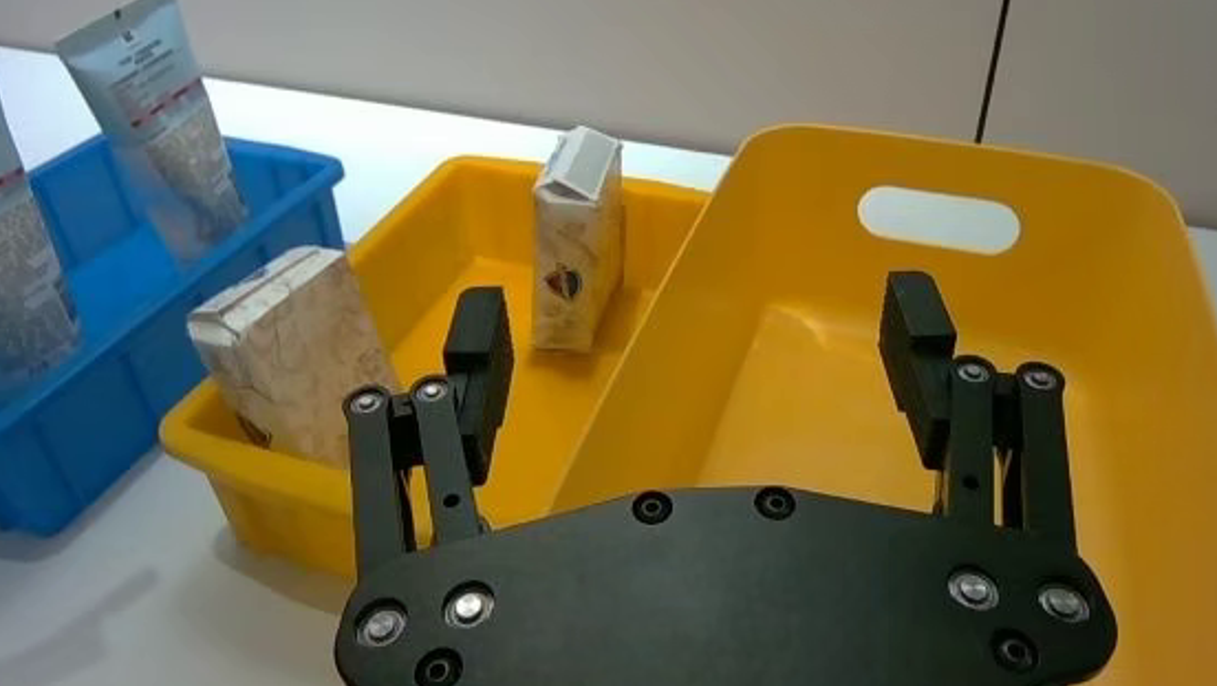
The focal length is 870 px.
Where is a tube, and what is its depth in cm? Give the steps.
Location: (159, 113)
Edge pixels: (119, 153), (210, 104)
Size in pixels = √((210 − 119)² + (153 − 104)²) = 103 px
Physical size ≈ 4.9 cm
Depth = focal length × physical size / size in pixels = 870 × 4.9 / 103 = 41.4 cm
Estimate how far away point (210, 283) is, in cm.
42.5
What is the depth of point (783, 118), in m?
0.57
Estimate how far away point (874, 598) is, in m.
0.11
